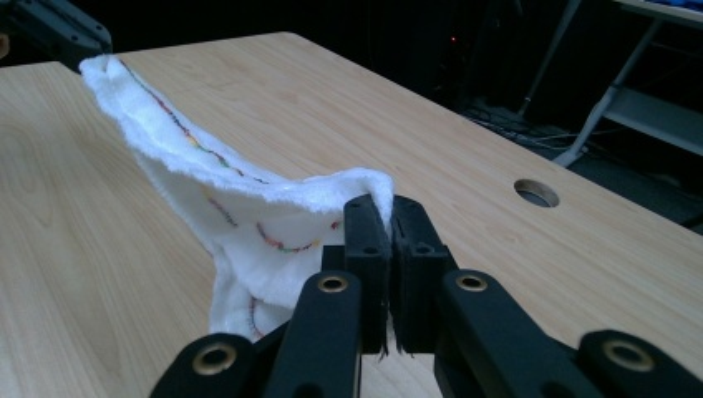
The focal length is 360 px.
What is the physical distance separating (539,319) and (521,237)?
0.288 feet

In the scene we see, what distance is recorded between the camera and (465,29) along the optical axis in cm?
172.8

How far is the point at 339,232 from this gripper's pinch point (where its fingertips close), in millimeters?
29

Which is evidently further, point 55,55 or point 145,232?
point 145,232

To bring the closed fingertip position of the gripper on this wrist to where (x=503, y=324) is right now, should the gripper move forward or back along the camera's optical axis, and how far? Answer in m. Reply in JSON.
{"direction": "back", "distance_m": 0.055}

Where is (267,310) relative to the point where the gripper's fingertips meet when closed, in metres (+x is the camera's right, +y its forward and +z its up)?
(-0.052, 0.076, -0.052)

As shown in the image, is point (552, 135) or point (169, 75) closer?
point (169, 75)

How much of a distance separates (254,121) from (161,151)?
0.27 meters

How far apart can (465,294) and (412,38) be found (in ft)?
5.43

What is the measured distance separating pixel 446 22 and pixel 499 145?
4.020 feet

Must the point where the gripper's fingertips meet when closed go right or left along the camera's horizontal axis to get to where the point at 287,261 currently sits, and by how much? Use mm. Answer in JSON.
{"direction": "left", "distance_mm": 38}

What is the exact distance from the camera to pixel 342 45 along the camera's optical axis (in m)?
1.59

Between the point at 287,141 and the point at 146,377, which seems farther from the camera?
the point at 287,141

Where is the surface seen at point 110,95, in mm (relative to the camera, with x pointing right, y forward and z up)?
(-124, 184, 53)

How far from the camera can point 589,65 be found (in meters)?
1.85

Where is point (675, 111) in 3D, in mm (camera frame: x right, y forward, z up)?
(1392, 1534, 372)

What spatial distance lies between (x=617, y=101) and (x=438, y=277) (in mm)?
2012

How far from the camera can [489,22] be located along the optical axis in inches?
58.06

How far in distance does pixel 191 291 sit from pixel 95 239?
91mm

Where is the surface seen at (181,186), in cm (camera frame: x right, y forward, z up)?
(-8.1, 17.2, 0.6)

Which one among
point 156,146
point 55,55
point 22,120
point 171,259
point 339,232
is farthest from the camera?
point 22,120

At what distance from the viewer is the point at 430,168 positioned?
405 millimetres

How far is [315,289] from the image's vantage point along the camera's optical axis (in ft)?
0.22

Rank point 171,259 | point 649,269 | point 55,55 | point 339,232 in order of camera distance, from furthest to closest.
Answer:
point 649,269, point 171,259, point 55,55, point 339,232

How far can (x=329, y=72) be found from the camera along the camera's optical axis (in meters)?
0.58

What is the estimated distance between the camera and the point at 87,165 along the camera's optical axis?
0.33 m

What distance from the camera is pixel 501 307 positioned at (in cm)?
6.1
